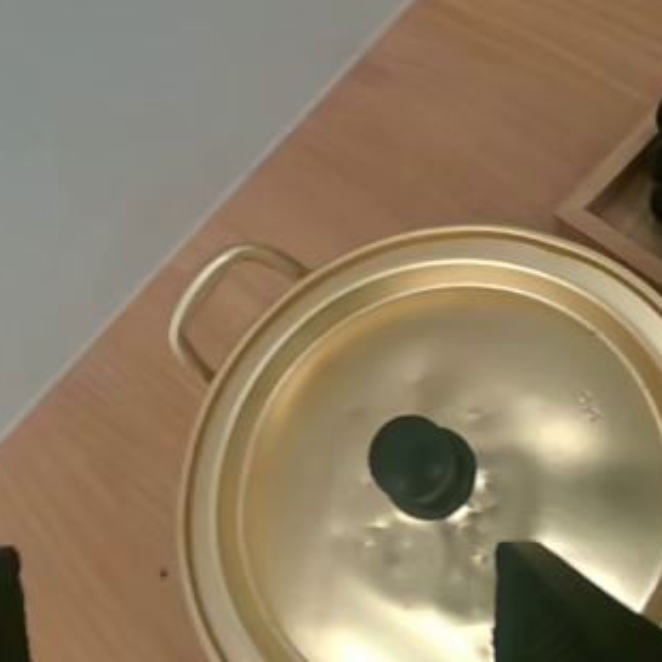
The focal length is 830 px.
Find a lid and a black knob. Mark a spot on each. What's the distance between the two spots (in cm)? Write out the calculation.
Lid: at (571, 426), depth: about 24.0 cm
Black knob: at (423, 466), depth: about 22.3 cm
Offset across the image: about 4.5 cm
Depth offset = 24.0 - 22.3 = 1.7 cm
Distance = sqrt(offset across the image^2 + depth offset^2) = sqrt(4.5^2 + 1.7^2) = 4.8 cm
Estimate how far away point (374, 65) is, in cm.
40.7
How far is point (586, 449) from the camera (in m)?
0.237
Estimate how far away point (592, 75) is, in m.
0.362
